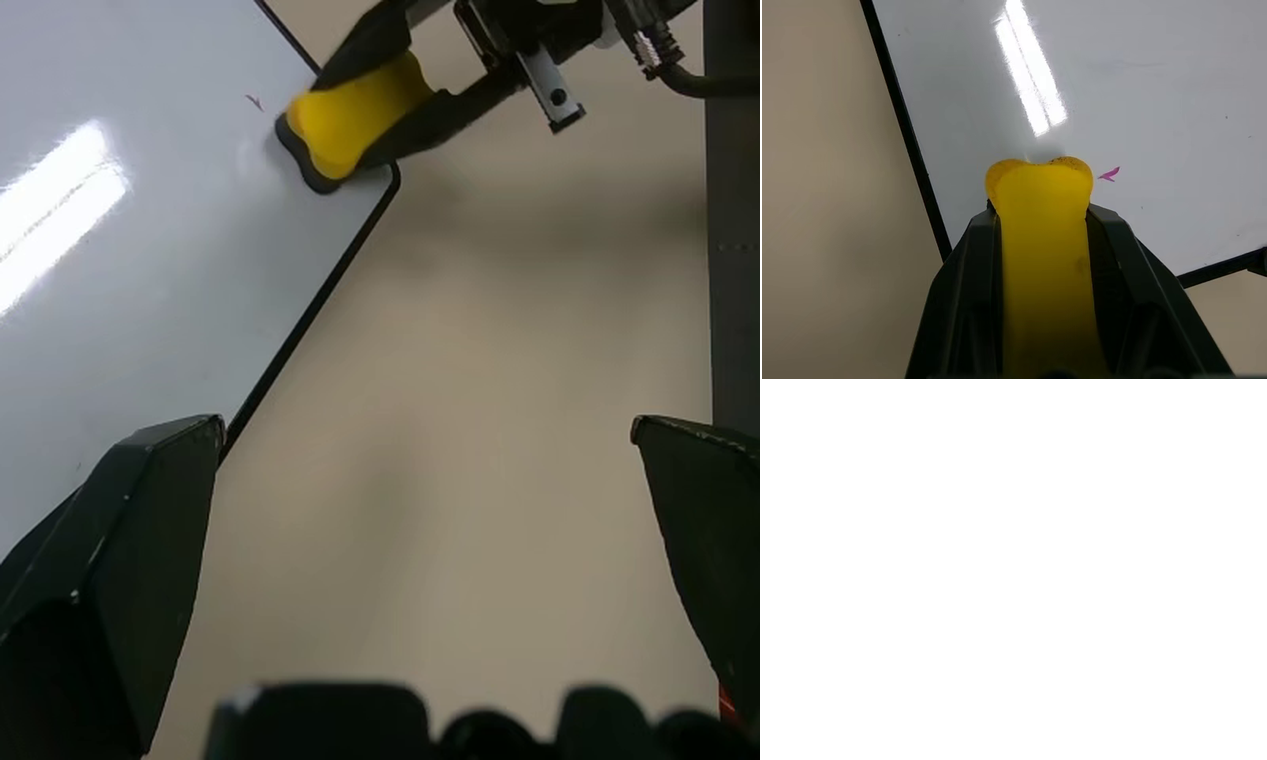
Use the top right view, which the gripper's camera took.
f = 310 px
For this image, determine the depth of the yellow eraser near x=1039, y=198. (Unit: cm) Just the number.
9
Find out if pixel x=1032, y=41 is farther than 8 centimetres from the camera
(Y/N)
Y
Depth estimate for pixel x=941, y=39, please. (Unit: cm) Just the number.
11
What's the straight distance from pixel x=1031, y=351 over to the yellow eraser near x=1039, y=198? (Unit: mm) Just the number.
38
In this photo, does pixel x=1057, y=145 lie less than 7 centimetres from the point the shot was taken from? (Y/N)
N
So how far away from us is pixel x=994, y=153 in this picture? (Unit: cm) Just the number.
11
